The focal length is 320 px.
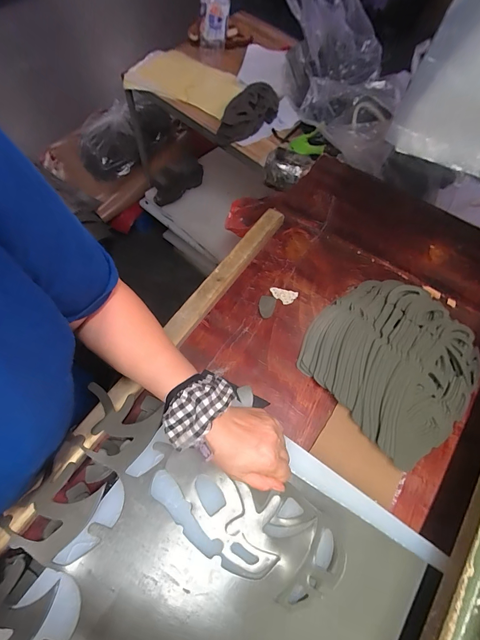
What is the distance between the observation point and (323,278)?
55.7 centimetres

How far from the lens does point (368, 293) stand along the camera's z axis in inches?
20.94

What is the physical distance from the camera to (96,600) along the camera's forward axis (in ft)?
0.970

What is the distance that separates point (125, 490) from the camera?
1.131ft

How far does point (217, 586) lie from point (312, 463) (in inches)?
6.60

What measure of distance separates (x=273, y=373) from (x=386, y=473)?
19.4cm

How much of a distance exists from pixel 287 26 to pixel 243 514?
4.672 feet

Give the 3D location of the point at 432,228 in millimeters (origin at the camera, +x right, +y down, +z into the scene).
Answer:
(344, -160, 613)

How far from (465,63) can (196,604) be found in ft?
2.029

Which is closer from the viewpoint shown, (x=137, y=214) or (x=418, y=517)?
(x=418, y=517)

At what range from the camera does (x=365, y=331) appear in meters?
0.475

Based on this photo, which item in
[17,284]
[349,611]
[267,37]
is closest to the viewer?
[17,284]

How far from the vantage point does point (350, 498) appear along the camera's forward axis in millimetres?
363

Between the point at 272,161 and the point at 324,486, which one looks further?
the point at 272,161

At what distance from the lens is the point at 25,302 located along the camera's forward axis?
0.717ft

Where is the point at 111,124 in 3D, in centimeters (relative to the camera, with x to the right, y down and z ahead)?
(-54.5, -81.0, 137.5)

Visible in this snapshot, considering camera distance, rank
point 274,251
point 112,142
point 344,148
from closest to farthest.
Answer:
point 274,251
point 344,148
point 112,142

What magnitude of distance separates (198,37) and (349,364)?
43.46 inches

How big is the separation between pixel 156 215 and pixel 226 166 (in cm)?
35.9

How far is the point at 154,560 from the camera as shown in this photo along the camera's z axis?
1.036 feet

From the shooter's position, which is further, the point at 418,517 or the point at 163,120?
the point at 163,120

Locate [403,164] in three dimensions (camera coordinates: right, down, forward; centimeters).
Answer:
(38.6, -36.2, 81.6)

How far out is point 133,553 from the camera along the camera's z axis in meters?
0.317
